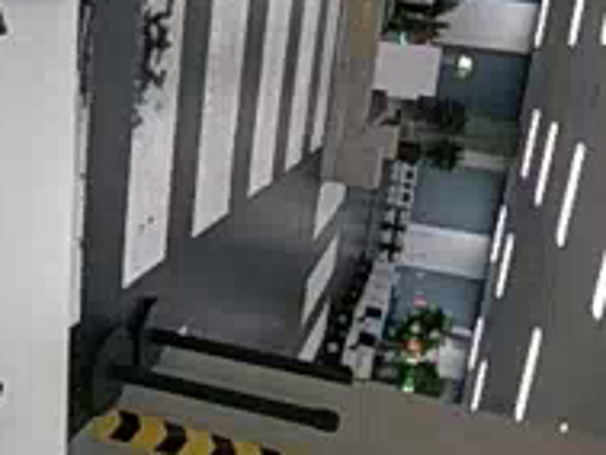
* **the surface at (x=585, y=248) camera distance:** 7.3 meters
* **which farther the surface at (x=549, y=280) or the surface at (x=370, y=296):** the surface at (x=370, y=296)
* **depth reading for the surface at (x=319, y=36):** 5.5 meters
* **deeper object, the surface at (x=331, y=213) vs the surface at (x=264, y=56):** the surface at (x=331, y=213)
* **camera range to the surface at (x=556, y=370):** 7.5 meters
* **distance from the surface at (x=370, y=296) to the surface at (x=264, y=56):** 7.9 meters
